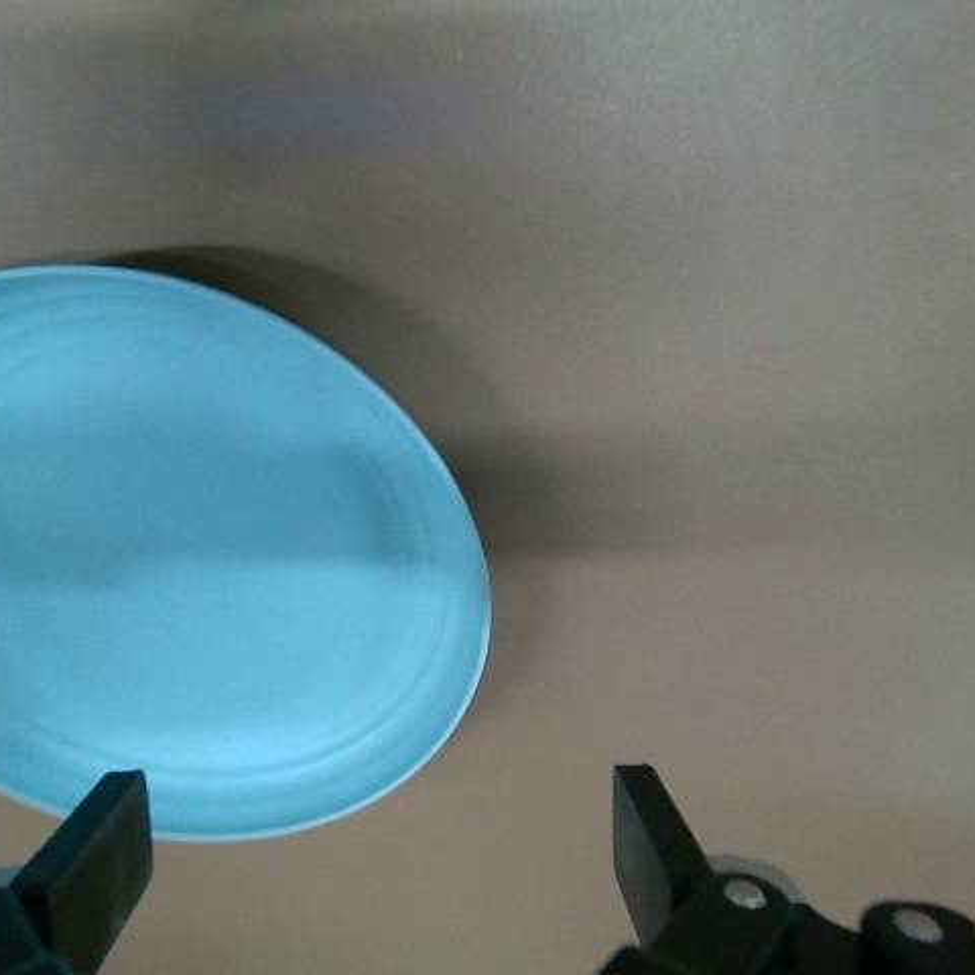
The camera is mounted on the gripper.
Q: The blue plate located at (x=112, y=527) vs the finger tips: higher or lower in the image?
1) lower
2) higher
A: 2
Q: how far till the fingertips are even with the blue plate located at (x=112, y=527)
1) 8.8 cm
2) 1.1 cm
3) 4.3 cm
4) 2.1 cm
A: 1
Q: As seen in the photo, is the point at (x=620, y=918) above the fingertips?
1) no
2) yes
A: 1
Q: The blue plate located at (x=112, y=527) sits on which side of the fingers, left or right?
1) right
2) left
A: 2
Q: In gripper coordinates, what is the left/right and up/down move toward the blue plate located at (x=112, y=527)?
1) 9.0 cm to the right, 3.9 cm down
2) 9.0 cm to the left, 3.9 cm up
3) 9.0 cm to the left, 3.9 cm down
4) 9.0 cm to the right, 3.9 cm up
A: 2
